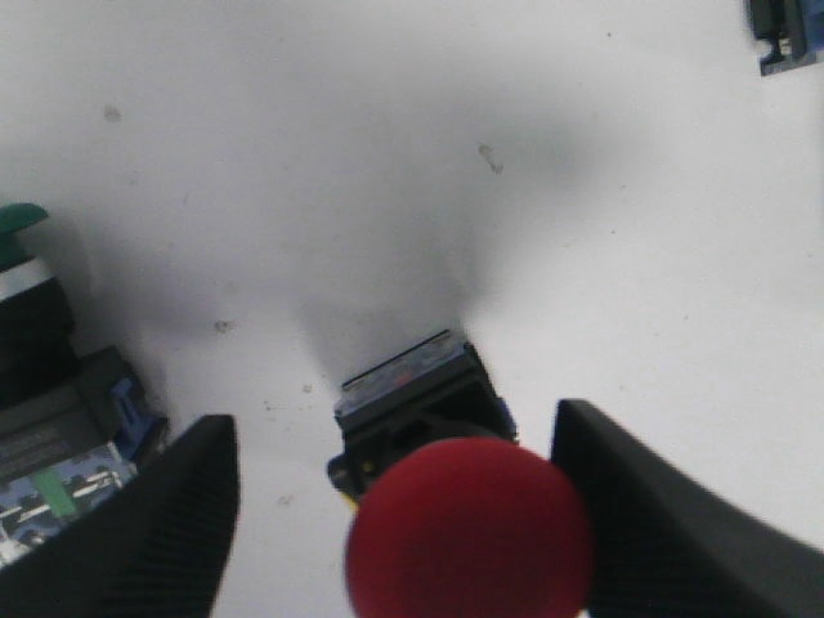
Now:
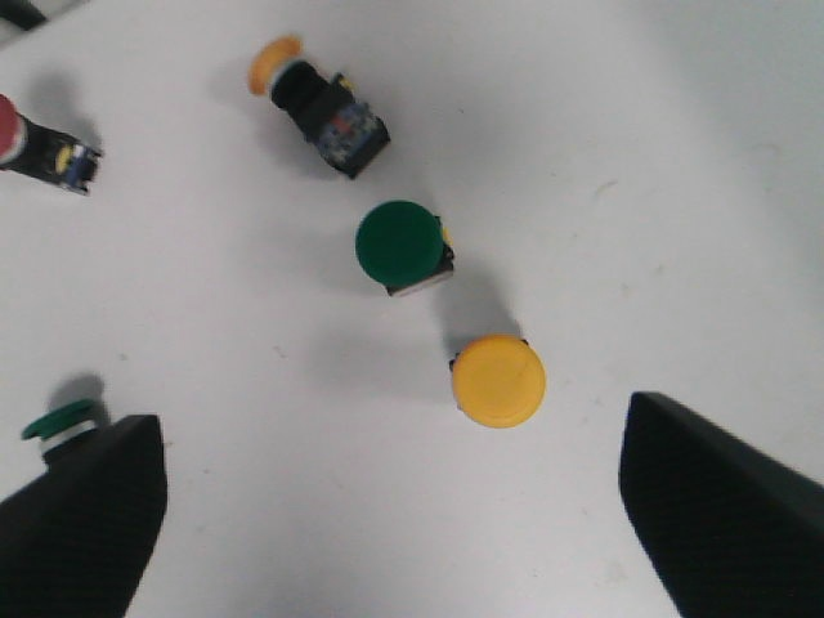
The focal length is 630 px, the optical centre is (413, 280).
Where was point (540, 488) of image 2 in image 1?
out of view
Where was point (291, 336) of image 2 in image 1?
[497, 118]
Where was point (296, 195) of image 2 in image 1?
out of view
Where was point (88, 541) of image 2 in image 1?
on the gripper
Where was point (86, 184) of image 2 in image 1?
out of view
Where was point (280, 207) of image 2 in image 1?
out of view
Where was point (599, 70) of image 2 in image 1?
out of view
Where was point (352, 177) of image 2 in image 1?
out of view
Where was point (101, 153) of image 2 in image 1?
out of view
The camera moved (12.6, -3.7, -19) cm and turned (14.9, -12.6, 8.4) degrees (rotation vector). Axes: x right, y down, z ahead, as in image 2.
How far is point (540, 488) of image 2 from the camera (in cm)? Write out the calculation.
Same point in image 1: out of view, so can't triangulate
Estimated depth ≈ 32.9 cm
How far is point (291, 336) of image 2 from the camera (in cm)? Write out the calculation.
Same point in image 1: (497, 118)
Lens distortion: small
With the camera's turn undone = (497, 118) rotated by (-14.9, 12.6, -8.4) degrees = (626, 261)
Disparity in x = 626 − 291 = 335 px
Pixels from centre = 626 − 413 = 213 px
Depth = (focal length × move right − pixels from centre × move ahead) / disparity = (630 × 12.6 − 213 × (-19)) / 335 = (7938 − (-4047)) / 335 = 11985 / 335 = 35.8 cm
